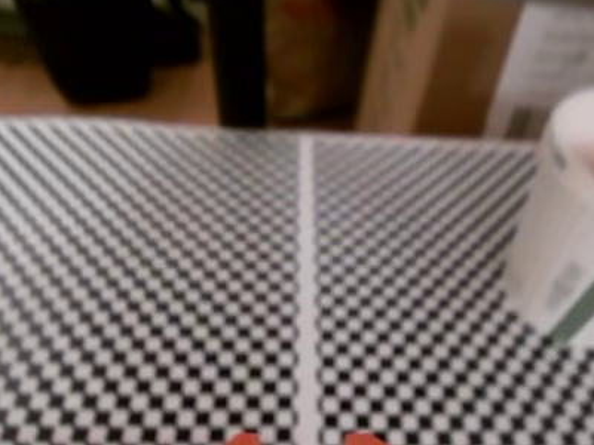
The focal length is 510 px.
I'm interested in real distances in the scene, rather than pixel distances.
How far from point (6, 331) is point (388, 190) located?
20.5cm

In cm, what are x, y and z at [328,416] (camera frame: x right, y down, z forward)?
(1.3, 8.0, 21.5)

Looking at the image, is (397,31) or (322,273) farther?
(397,31)

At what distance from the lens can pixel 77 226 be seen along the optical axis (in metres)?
0.269

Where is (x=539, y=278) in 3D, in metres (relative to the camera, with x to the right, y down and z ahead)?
(0.113, 0.026, 0.236)

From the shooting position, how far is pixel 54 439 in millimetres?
202

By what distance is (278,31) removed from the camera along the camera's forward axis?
0.954 metres

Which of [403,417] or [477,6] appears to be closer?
[403,417]

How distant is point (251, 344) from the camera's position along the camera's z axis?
233 mm

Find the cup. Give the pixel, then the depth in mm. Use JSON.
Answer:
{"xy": [588, 257], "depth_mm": 207}

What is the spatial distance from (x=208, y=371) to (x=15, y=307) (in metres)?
0.092

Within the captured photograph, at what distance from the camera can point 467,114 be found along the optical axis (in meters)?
0.502

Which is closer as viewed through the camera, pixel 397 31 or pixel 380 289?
pixel 380 289

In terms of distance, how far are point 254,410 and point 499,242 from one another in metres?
0.161

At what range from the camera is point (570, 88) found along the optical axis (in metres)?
0.482

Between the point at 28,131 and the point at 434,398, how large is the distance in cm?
27.0

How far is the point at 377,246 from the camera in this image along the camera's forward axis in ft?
0.904

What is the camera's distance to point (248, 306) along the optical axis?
0.805ft
